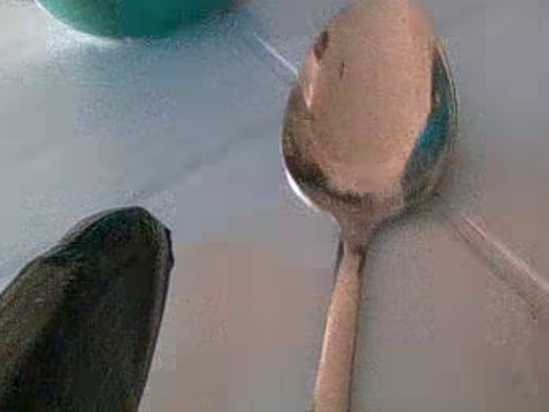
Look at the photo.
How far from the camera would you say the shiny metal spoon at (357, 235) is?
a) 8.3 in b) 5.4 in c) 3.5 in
b
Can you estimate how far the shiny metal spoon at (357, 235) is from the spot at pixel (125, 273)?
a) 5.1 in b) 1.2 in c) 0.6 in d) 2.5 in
d
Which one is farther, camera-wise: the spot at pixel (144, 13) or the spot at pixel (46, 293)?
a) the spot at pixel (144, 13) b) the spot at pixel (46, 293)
a
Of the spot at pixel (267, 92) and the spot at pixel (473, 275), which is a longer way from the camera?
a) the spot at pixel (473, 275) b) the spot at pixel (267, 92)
b
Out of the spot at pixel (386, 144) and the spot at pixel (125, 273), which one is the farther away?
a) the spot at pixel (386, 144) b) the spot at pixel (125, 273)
a
